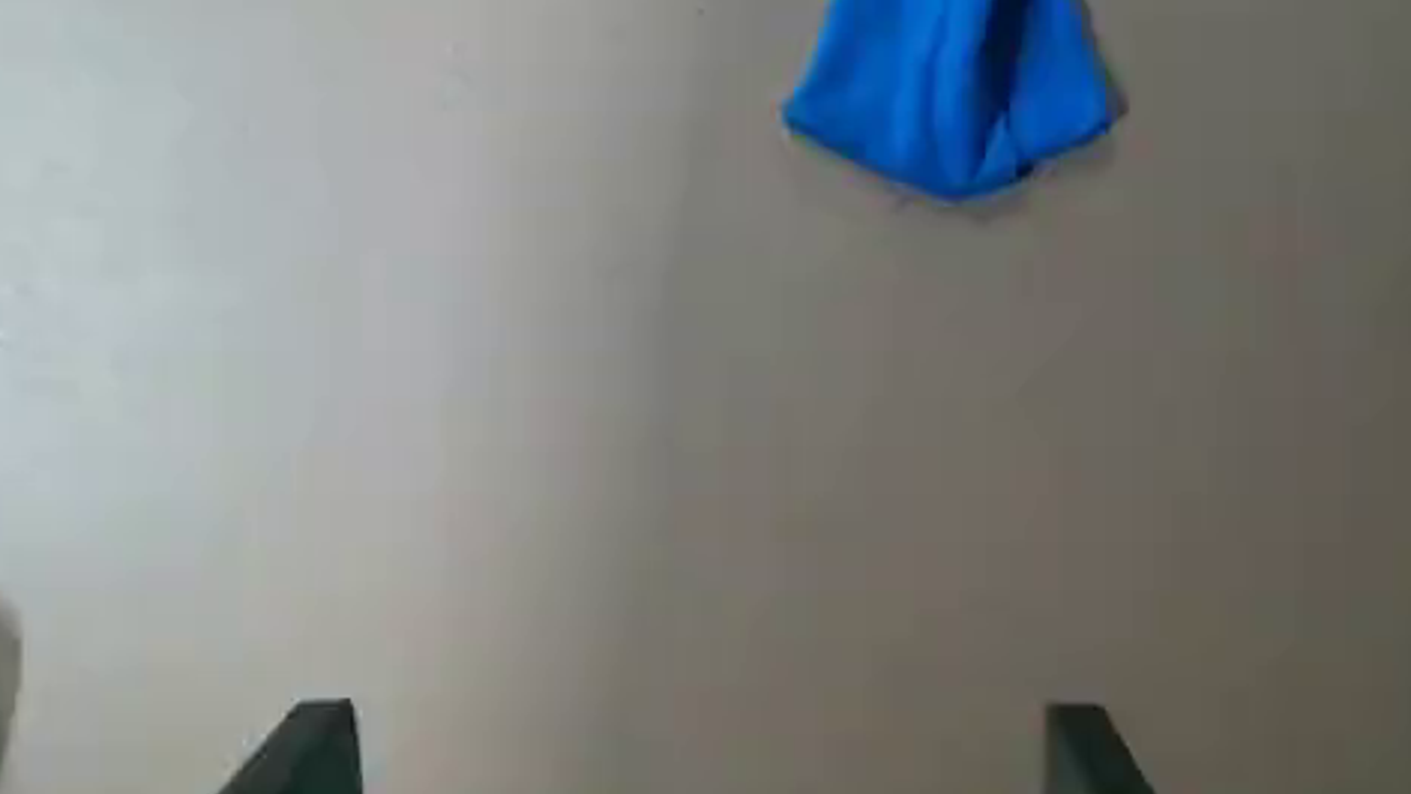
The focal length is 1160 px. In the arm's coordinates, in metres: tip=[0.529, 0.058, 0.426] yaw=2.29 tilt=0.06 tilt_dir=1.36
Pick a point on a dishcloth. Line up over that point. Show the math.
Dishcloth: at (957, 31)
Going straight down, the gripper lands at: (727, 279)
Offset right in the image ≈ 0.110 m
Offset up in the image ≈ 0.116 m
Image right, in the arm's axes = (cos(yaw), sin(yaw)) = (cos(2.29), sin(2.29)) = (-0.659, 0.752)
Image up, in the arm's axes = (-sin(yaw), cos(yaw)) = (-0.752, -0.659)
Move = offset right × image right + offset up × image up = 0.110 × (-0.659, 0.752) + 0.116 × (-0.752, -0.659) = (-0.160, 0.006) m
Target = tip + move = (0.529, 0.058) + (-0.160, 0.006) = (0.369, 0.064) m
Length of the move = √((-0.160)² + 0.006²) = 0.160 m
Lined up to begin with (within 0.02 m)? 0.160 ≥ 0.02, so no
